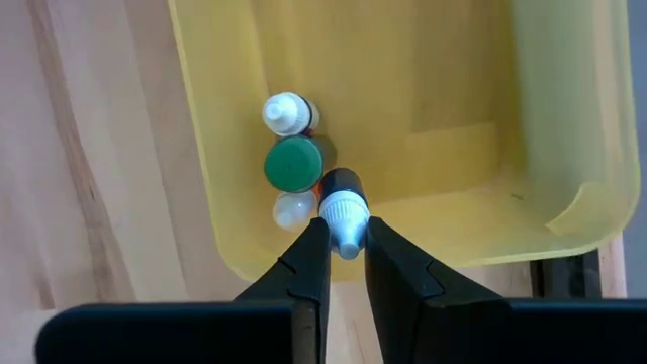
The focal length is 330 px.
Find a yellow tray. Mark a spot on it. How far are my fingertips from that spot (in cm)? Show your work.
Where the fingertips would meet: at (354, 237), depth ≈ 10.9 cm
Yellow tray: at (444, 131), depth ≈ 16.0 cm
Forward = object depth - fingertip depth = 16.0 - 10.9 = 5.1 cm
Right of the fingertips ≈ 4.9 cm
Down from the fingertips ≈ -4.3 cm
Total distance = sqrt(forward^2 + right^2 + down^2) = sqrt(5.1^2 + 4.9^2 + (-4.3)^2) = 8.3 cm
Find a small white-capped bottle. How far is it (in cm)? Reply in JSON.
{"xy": [342, 214], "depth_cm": 10.4}
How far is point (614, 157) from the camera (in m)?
0.100
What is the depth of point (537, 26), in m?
0.126
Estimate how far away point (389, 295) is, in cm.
7.9
